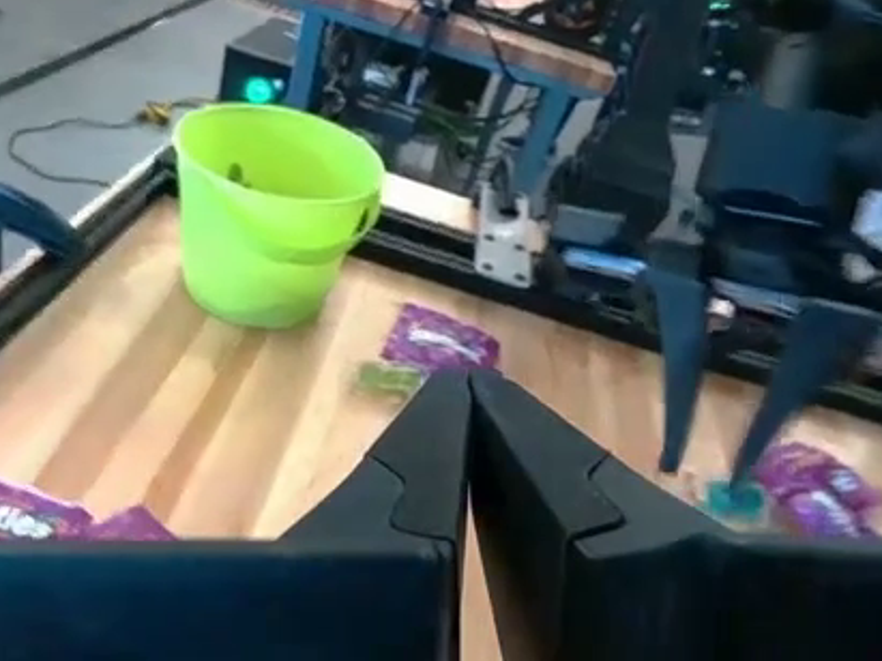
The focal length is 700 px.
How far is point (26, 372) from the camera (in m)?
0.411
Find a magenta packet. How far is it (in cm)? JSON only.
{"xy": [125, 522], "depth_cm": 34.8}
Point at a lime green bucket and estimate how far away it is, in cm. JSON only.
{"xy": [282, 174], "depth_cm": 56.1}
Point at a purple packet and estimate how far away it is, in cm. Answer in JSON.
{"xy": [434, 342], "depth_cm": 53.3}
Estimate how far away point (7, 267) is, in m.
0.504
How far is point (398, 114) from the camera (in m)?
2.580
